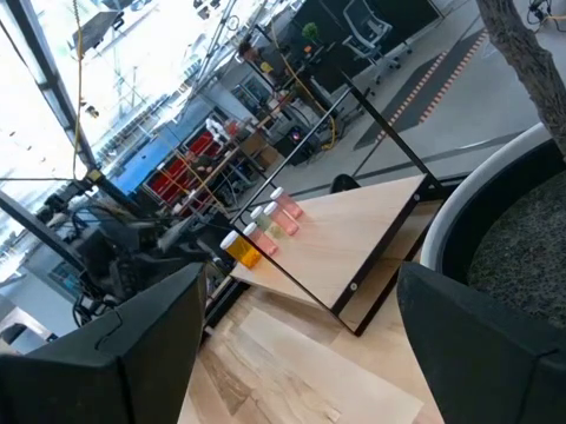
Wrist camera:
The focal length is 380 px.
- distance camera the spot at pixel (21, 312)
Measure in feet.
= 11.8
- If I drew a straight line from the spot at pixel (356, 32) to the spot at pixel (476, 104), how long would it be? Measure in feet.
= 6.4
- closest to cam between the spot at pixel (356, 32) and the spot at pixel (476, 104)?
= spot at pixel (476, 104)
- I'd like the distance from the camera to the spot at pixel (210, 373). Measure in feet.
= 2.0
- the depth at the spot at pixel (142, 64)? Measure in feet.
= 13.1
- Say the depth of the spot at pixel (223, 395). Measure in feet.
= 1.7
